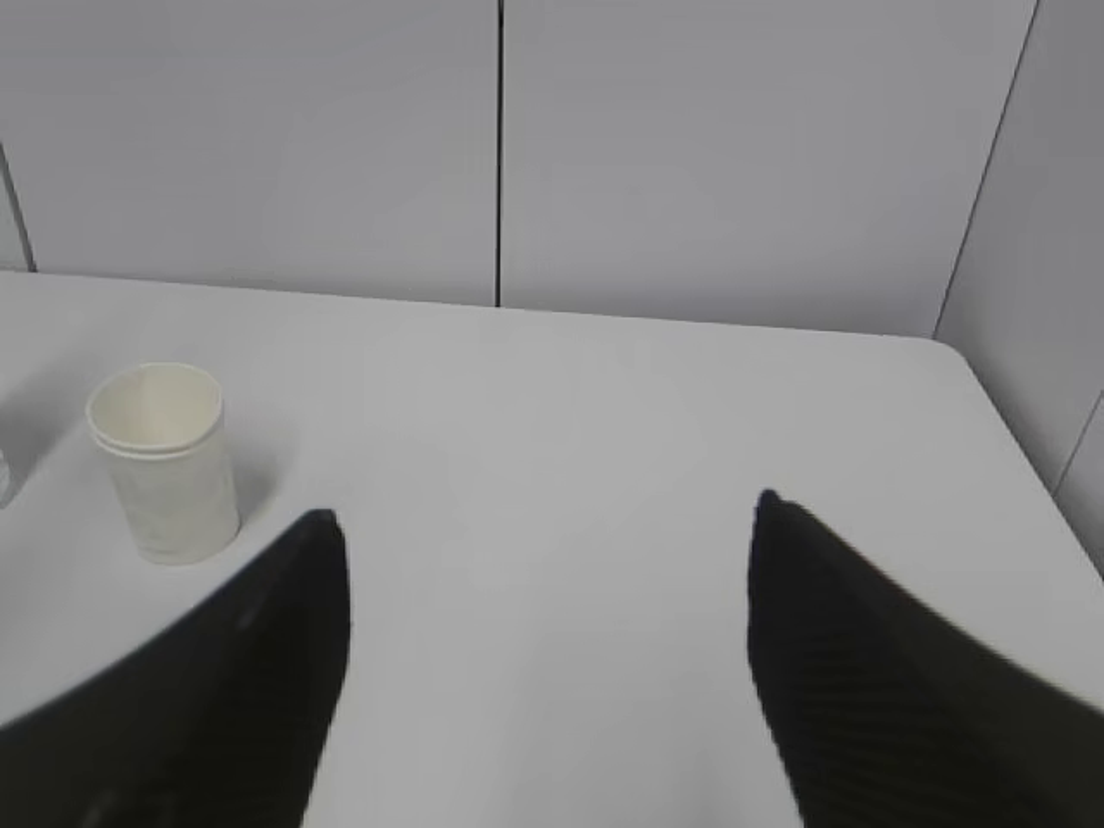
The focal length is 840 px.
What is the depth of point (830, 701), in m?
0.093
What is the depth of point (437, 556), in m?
0.474
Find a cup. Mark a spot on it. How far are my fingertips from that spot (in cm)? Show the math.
Where the fingertips would meet: pixel (547, 560), depth ≈ 12.1 cm
Cup: pixel (164, 456), depth ≈ 41.3 cm
Forward = object depth - fingertip depth = 41.3 - 12.1 = 29.2 cm
Right of the fingertips ≈ -18.9 cm
Down from the fingertips ≈ 1.0 cm
Total distance = sqrt(forward^2 + right^2 + down^2) = sqrt(29.2^2 + (-18.9)^2 + 1.0^2) = 34.8 cm
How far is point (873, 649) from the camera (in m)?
0.083
